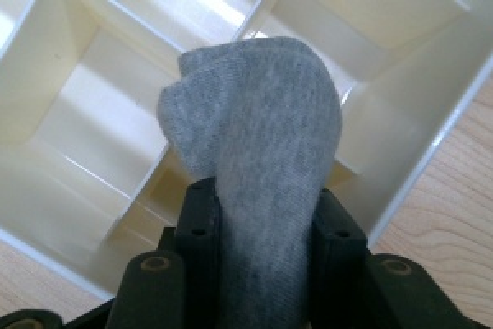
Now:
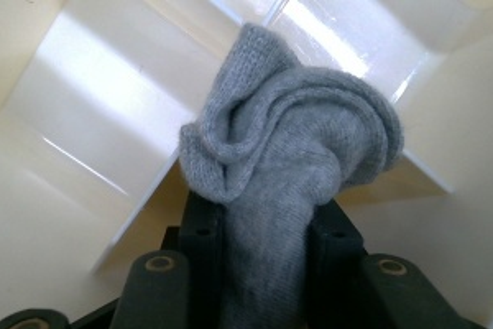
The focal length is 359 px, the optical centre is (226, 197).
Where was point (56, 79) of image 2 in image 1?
[74, 112]
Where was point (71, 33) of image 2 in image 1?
[86, 78]
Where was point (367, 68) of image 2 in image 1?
hidden
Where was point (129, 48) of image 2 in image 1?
[128, 87]
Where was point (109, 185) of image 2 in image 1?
[114, 191]
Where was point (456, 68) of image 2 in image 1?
[373, 91]
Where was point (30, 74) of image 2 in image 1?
[55, 109]
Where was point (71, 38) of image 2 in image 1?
[86, 82]
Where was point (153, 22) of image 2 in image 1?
[146, 68]
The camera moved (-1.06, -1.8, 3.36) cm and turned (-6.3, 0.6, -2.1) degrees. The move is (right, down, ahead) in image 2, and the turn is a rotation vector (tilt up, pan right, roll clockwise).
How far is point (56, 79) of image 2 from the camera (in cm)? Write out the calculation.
In image 1: (74, 112)
Lens distortion: small
Without the rotation = (74, 112) rotated by (6.3, -0.6, 2.1) degrees = (68, 63)
Parallax in y = 63 - 79 = -16 px
Pixels from centre = 63 - 197 = -134 px
Depth = (focal length × move down - pixels from centre × move ahead) / parallax = (359 × (-1.8) - (-134) × 3.36) / (-16) = (-646.2 - (-450.24)) / (-16) = -195.96 / (-16) = 12.2 cm
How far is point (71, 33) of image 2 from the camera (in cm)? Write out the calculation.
In image 1: (86, 78)
Lens distortion: small
Without the rotation = (86, 78) rotated by (6.3, -0.6, 2.1) degrees = (81, 26)
Parallax in x = 81 - 71 = 10 px
Pixels from centre = 81 - 226 = -145 px
Depth = (focal length × move right - pixels from centre × move ahead) / parallax = (359 × (-1.06) - (-145) × 3.36) / 10 = (-380.54 - (-487.2)) / 10 = 106.66 / 10 = 10.7 cm
